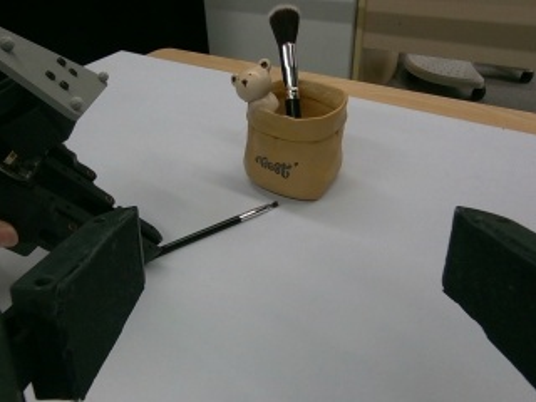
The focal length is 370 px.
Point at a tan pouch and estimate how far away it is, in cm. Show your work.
Location: (293, 146)
Edges: (248, 133), (341, 144)
Size in pixels = sqrt((341 - 248)^2 + (144 - 133)^2) = 94 px
Physical size: about 7.4 cm
Depth = focal length * physical size / size in pixels = 370 * 7.4 / 94 = 29.1 cm
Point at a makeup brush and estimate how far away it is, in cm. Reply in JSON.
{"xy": [288, 17], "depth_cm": 29.3}
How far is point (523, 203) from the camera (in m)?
0.284
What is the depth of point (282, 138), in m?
0.268
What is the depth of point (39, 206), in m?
0.193
